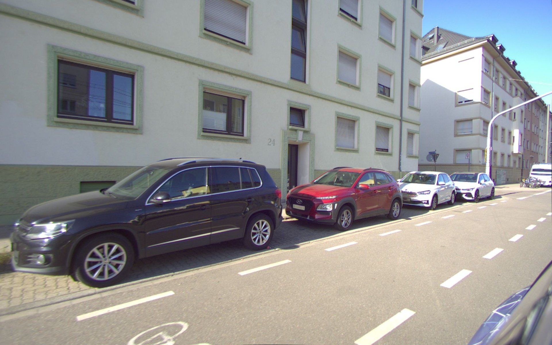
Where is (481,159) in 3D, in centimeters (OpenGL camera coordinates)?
(2109, 97, -2875)

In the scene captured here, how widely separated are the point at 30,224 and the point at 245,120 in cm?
744

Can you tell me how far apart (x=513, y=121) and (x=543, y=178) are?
12482 mm

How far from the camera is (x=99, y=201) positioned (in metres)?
3.89

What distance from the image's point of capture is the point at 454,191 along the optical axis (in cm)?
1286

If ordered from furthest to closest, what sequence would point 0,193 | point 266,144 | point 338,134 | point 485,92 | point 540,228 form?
1. point 485,92
2. point 338,134
3. point 266,144
4. point 540,228
5. point 0,193

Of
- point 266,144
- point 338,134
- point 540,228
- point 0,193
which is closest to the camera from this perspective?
point 0,193

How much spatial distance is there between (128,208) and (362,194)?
228 inches

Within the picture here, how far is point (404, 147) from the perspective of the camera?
18049mm

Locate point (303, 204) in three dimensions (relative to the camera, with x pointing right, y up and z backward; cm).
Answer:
(81, -88, -731)

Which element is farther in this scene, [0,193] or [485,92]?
[485,92]

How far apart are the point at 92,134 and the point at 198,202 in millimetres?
4532

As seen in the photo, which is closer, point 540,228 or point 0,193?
point 0,193

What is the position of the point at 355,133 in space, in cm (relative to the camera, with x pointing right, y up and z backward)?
(431, 178, -1479)

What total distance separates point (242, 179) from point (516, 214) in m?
10.0

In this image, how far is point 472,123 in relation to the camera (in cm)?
2960

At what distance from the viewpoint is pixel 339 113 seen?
44.8ft

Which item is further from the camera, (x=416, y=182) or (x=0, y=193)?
(x=416, y=182)

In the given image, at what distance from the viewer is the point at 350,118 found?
14.5 m

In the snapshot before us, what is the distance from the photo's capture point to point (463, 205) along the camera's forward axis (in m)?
12.2

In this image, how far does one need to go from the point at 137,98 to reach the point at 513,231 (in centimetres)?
1034

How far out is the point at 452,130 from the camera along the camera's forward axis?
31233mm

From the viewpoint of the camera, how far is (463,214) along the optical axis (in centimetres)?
986
